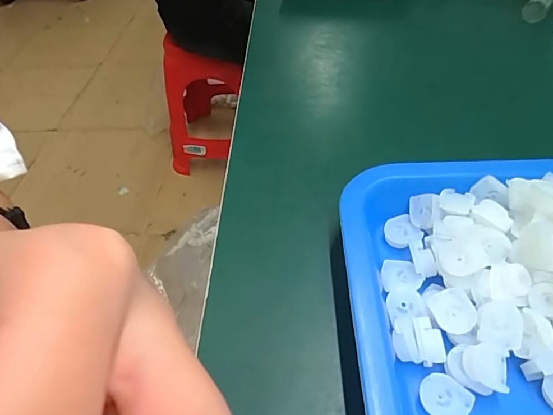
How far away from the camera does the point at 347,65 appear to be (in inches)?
15.01

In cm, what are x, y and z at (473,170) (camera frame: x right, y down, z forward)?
(10.8, -2.1, 23.6)

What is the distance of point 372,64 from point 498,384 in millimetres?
293

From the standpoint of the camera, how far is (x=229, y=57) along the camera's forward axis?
3.350 ft

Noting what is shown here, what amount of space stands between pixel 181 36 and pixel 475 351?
1.043 m

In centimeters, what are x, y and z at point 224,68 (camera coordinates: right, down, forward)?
(-13.7, -36.7, 107.6)

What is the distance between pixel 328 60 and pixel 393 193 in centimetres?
19.7

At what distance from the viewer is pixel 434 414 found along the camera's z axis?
17.5 cm

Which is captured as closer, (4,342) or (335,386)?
(4,342)

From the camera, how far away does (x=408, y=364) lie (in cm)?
18.8

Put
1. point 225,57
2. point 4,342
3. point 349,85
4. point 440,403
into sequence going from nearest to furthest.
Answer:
point 4,342 → point 440,403 → point 349,85 → point 225,57

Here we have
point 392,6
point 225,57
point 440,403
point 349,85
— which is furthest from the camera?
point 225,57

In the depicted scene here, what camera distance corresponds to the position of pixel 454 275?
19.8 centimetres

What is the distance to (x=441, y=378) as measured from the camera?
0.178m

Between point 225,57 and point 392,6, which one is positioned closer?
point 392,6

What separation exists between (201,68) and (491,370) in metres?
1.090

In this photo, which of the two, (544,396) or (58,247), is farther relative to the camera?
(544,396)

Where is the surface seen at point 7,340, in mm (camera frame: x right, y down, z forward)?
(-43, 21, 66)

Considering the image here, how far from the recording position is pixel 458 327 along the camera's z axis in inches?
7.35

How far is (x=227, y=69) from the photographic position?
3.486 feet

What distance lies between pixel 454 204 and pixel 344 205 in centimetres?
5.6

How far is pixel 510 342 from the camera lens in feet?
0.592

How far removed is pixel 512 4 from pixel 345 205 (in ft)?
1.161
